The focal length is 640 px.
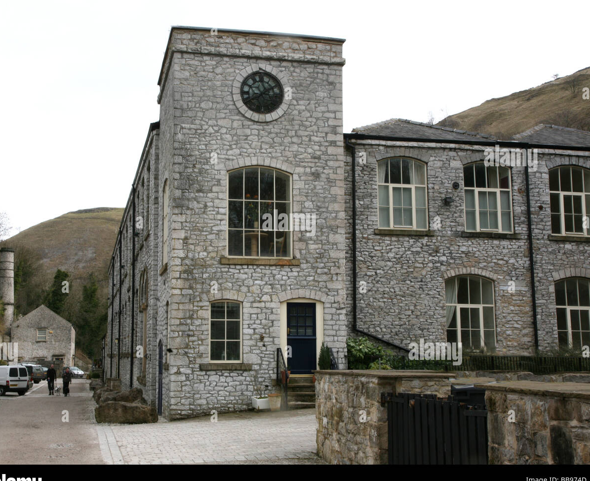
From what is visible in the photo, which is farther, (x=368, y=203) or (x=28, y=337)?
(x=28, y=337)

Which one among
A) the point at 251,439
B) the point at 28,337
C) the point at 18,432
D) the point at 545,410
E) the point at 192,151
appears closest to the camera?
the point at 545,410

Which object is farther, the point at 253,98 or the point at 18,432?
the point at 253,98

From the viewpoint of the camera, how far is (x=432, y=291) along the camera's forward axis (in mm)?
19965

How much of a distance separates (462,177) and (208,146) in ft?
27.2

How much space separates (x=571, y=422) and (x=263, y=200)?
540 inches

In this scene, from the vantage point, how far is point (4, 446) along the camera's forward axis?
12250 millimetres

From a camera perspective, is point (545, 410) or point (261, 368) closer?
point (545, 410)

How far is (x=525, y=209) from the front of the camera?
2096 centimetres

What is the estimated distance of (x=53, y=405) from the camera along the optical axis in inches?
988

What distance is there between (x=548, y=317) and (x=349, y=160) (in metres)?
8.02

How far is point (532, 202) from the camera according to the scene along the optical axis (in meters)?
21.0

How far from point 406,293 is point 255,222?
5.34 metres

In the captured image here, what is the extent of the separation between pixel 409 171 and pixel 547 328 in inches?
259

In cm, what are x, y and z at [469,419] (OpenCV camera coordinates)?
(170, 174, 625)

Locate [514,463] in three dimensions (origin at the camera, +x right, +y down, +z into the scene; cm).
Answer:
(190, 193, 556)

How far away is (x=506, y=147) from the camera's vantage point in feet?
68.9

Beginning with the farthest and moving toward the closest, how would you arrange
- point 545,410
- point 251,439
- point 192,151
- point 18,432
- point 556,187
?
point 556,187 > point 192,151 > point 18,432 > point 251,439 > point 545,410

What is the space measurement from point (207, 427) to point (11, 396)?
21.4m

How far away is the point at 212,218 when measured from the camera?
17.5 metres

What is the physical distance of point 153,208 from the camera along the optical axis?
20641mm

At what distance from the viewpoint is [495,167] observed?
2108 centimetres

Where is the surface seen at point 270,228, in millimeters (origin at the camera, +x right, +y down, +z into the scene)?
(-674, -347, 17983)
